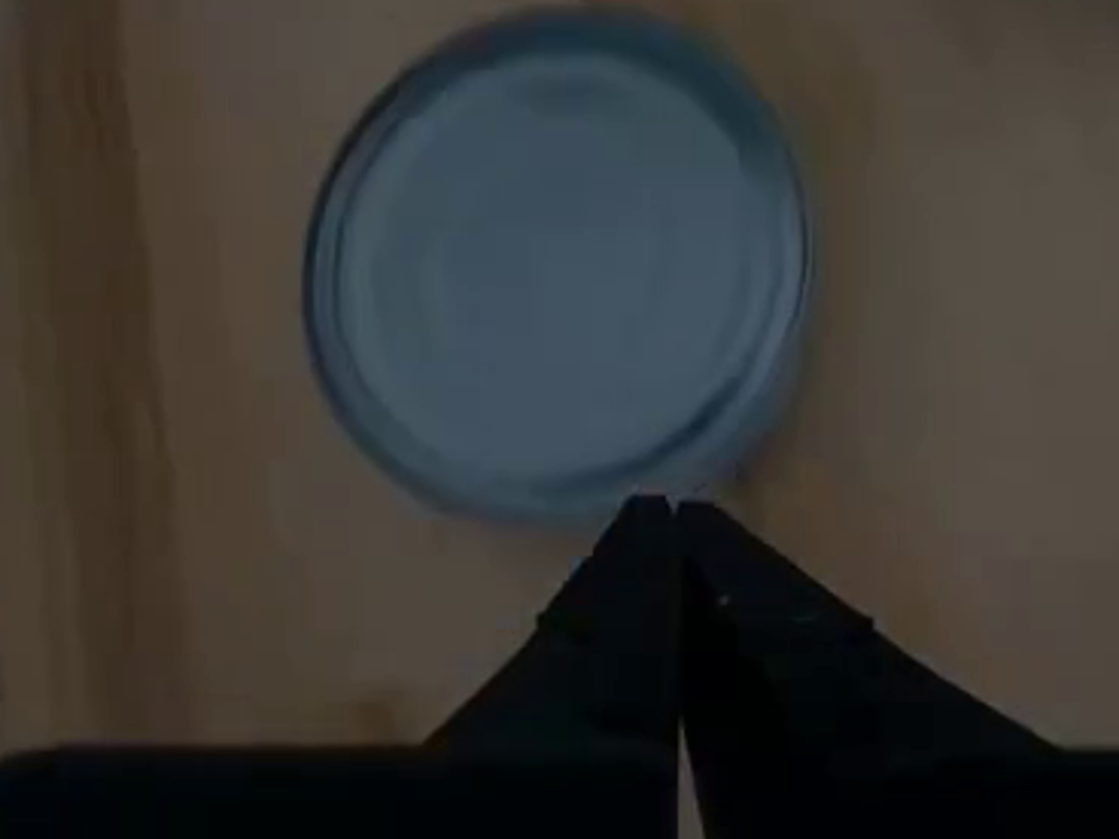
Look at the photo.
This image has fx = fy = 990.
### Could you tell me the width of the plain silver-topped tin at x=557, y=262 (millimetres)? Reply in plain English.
To grasp the plain silver-topped tin at x=557, y=262, the gripper must open about 83 mm.

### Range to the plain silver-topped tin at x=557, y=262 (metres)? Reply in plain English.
From where the picture was taken, the plain silver-topped tin at x=557, y=262 is about 0.158 m away.

